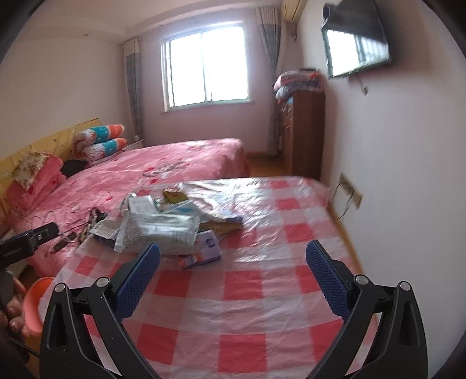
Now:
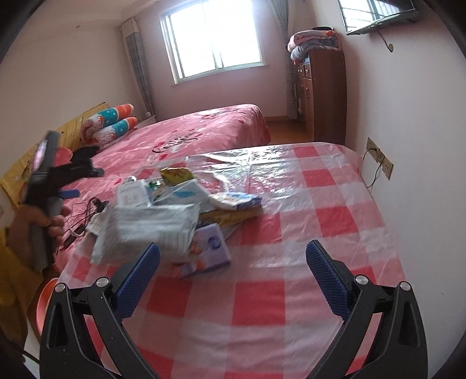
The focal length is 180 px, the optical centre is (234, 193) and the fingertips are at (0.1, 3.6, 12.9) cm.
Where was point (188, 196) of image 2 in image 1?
[188, 212]
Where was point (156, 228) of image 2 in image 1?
[170, 228]
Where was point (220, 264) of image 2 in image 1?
[214, 258]
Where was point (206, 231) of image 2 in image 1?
[204, 235]
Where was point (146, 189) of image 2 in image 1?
[153, 203]
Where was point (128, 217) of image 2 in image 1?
[145, 220]
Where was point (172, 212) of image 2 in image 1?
[180, 219]
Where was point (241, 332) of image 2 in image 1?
[231, 305]
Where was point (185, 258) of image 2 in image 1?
[191, 250]
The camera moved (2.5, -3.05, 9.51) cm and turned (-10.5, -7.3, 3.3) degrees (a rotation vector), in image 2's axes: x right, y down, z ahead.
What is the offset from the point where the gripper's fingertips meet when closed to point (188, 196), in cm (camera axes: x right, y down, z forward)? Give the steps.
Match in image 1: (188, 212)
Lens distortion: small
Corrected for the turn = (188, 212) rotated by (10.5, 7.3, -3.3) degrees = (212, 181)
Shift in x = 212 − 188 = 24 px
Pixels from centre = 212 − 234 = -22 px
Depth = (focal length × move right − pixels from centre × move ahead) / shift = (180 × 2.5 − (-22) × 9.51) / 24 = (450 − (-209.22)) / 24 = 659.22 / 24 = 27.5 cm
Right of the camera ≈ -7.2 cm
Down from the camera ≈ 0.5 cm
From the fingertips = (right, down, depth) − fingertips = (-7.2, 0.5, 27.5) − (0.1, 3.6, 12.9) = (-7.3, -3.1, 14.6) cm
Between the fingers? no
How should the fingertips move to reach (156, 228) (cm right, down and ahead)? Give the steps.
Match in image 1: (170, 228)
Lens distortion: small
Corrected for the turn = (170, 228) rotated by (10.5, 7.3, -3.3) degrees = (197, 197)
Shift in x = 197 − 156 = 41 px
Pixels from centre = 197 − 234 = -37 px
Depth = (focal length × move right − pixels from centre × move ahead) / shift = (180 × 2.5 − (-37) × 9.51) / 41 = (450 − (-351.87)) / 41 = 801.87 / 41 = 19.6 cm
Right of the camera ≈ -9.3 cm
Down from the camera ≈ 4.1 cm
From the fingertips = (right, down, depth) − fingertips = (-9.3, 4.1, 19.6) − (0.1, 3.6, 12.9) = (-9.4, 0.5, 6.7) cm
Between the fingers? no
